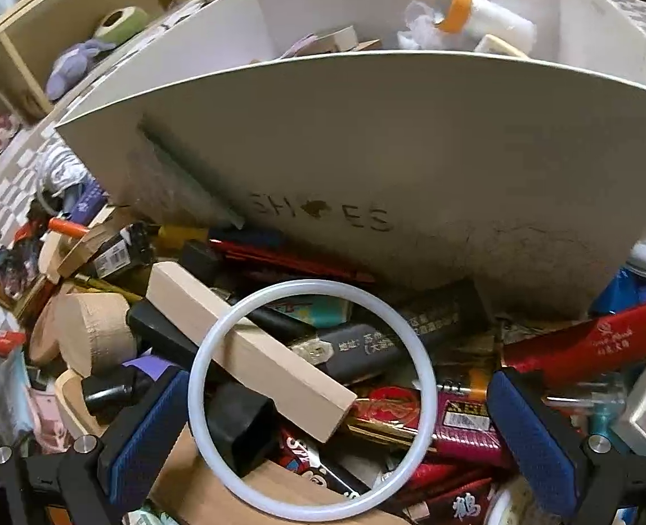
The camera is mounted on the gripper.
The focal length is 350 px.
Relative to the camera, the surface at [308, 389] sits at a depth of 10.6 cm.
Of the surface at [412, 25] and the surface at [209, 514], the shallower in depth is the surface at [209, 514].
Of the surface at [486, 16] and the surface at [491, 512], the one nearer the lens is the surface at [491, 512].
